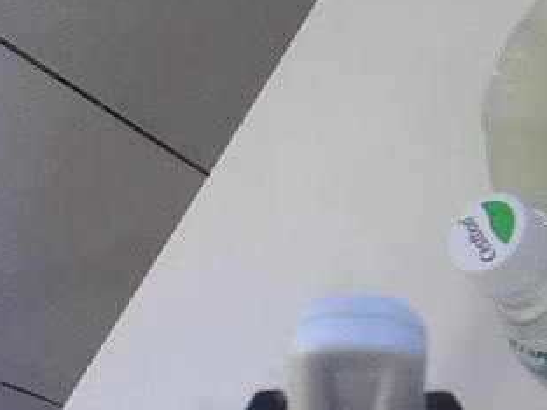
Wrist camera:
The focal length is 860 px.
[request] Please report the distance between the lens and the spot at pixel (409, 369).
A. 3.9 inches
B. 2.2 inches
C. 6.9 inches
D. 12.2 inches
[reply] A. 3.9 inches
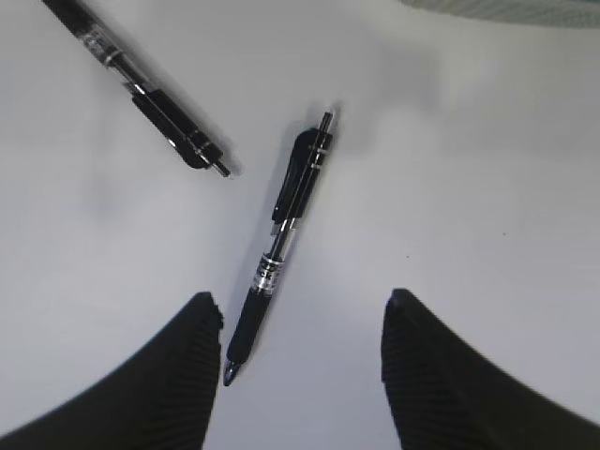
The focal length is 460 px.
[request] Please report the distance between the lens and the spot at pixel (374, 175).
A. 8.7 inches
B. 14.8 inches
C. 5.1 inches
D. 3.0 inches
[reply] A. 8.7 inches
